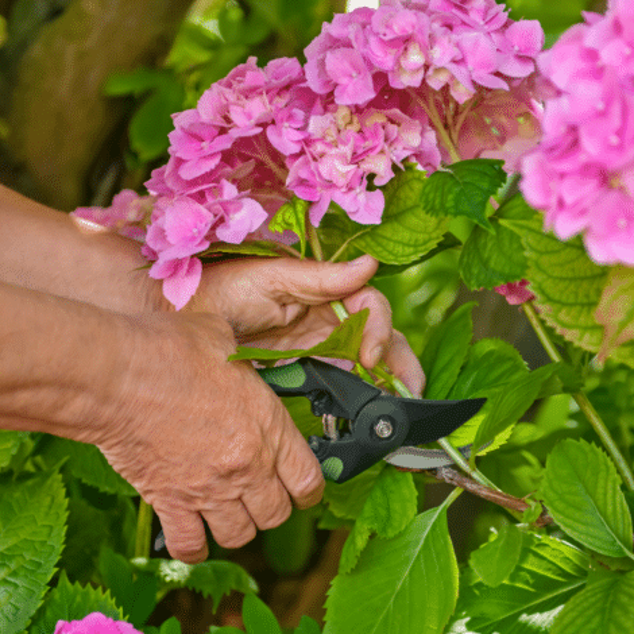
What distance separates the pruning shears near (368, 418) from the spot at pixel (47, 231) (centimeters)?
approx. 27.4 centimeters
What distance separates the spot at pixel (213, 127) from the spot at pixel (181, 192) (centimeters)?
approx. 4.0 centimeters
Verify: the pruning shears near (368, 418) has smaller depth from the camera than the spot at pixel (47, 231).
yes
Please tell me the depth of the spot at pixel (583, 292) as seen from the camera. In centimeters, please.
approx. 42.8 centimeters
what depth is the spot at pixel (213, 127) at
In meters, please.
approx. 0.555 meters
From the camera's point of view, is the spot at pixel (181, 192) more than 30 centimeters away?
yes
